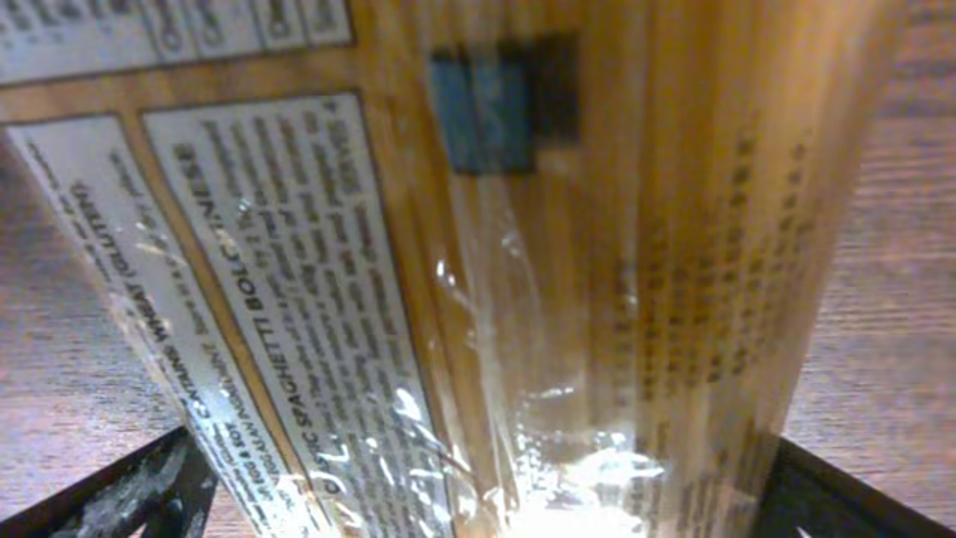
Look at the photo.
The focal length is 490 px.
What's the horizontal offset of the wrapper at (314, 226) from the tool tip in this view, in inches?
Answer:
Left: 0.5 in.
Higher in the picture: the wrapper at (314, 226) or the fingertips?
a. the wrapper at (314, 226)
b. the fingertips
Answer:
a.
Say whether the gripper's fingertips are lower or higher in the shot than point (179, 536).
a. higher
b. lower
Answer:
a.
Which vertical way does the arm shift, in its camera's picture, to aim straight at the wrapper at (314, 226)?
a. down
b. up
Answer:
b.
